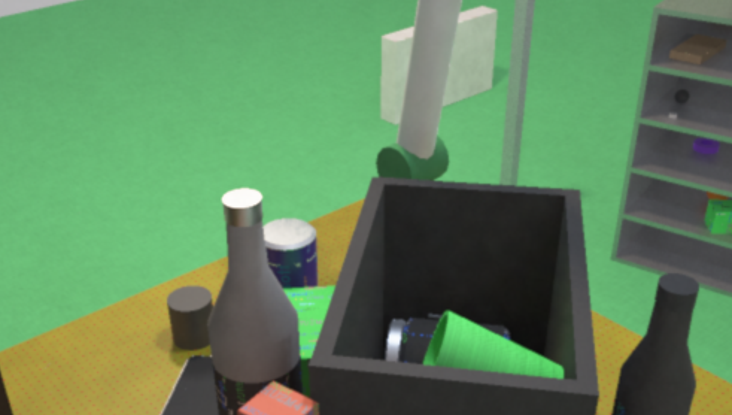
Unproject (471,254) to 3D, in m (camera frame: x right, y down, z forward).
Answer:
(0.106, 0.048, 0.887)

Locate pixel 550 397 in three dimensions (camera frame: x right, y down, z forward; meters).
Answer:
(0.126, 0.130, 0.598)

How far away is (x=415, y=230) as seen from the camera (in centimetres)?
88.4

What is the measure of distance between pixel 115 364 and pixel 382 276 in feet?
1.052

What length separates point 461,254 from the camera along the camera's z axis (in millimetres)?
889

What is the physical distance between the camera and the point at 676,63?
7.681ft

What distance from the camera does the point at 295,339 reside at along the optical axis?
28.33 inches

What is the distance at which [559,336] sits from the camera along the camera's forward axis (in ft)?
2.515

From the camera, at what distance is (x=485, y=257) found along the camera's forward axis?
0.886m

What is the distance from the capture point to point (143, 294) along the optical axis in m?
1.085

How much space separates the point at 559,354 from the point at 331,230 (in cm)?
52.5

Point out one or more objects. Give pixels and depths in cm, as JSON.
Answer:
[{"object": "cylinder", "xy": [190, 317], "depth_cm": 96.4}, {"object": "bottle", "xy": [652, 403], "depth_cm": 71.2}]

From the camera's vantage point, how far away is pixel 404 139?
1.017m
